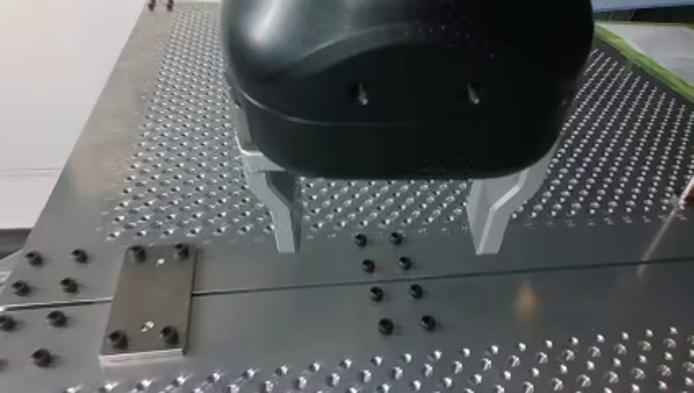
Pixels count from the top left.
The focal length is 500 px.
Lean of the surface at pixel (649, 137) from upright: 90°
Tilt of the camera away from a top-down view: 55°
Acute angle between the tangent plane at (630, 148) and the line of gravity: 90°
